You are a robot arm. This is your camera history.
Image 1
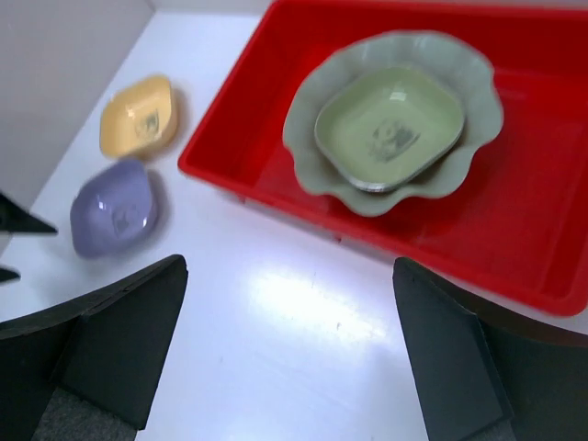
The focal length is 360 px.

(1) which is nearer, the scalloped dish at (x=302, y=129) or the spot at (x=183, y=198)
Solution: scalloped dish at (x=302, y=129)
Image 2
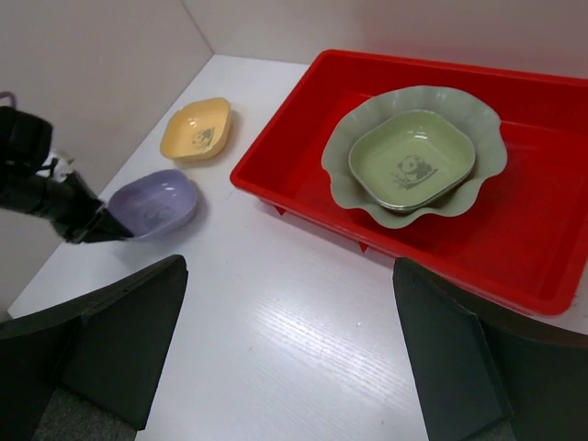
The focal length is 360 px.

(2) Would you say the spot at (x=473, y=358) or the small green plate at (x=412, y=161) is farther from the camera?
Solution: small green plate at (x=412, y=161)
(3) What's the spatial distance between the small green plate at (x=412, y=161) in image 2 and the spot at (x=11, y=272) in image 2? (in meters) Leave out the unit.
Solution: 0.730
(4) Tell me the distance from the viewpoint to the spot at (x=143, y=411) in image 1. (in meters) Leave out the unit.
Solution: 0.112
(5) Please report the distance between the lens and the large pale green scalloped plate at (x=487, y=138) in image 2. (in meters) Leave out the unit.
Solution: 0.438
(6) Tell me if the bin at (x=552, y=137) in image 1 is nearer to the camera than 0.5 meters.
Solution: yes
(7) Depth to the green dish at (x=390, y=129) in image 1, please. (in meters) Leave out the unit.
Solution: 0.431
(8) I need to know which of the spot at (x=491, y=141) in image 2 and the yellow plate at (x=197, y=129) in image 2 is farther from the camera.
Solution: yellow plate at (x=197, y=129) in image 2
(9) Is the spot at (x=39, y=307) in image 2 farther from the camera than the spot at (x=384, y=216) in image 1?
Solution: yes
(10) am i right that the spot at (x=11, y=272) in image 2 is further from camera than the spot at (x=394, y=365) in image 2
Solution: yes
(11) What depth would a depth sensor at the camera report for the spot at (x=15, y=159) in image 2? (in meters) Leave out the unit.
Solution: 0.429
